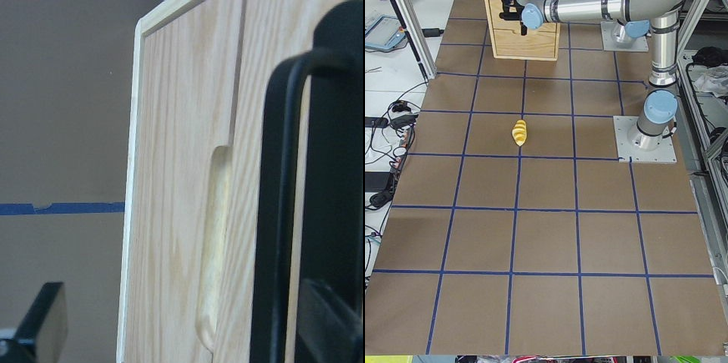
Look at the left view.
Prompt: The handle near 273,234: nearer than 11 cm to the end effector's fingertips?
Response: Yes.

